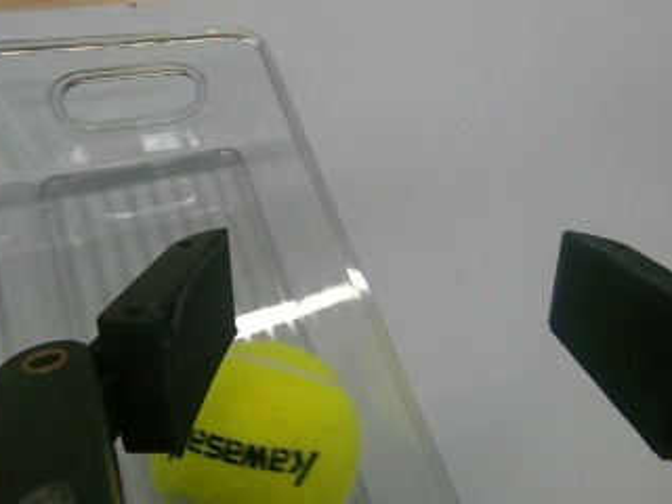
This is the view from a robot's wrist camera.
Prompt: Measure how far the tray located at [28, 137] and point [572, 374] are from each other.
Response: About 30.2 centimeters.

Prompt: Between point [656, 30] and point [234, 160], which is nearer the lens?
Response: Point [234, 160].

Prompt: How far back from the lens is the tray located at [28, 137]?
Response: About 22.3 centimeters.

